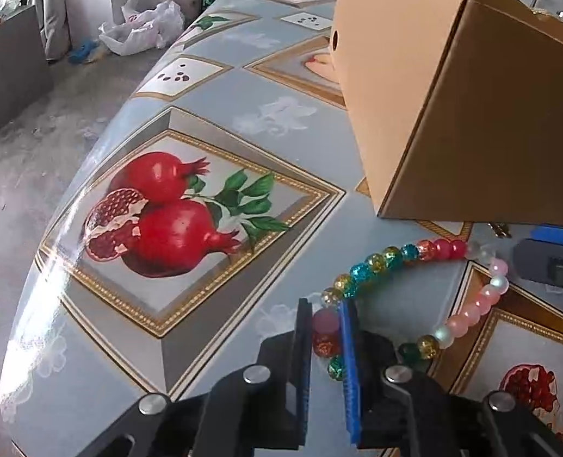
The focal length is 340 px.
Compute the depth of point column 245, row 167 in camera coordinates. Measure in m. Roughly 0.175m
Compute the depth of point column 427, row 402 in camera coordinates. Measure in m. Roughly 0.063m
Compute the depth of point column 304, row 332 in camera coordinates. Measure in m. Roughly 0.098m
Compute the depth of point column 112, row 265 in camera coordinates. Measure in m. Roughly 0.134m
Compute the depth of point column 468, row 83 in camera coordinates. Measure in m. Roughly 0.096m
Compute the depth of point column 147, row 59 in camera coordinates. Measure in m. Roughly 1.199m
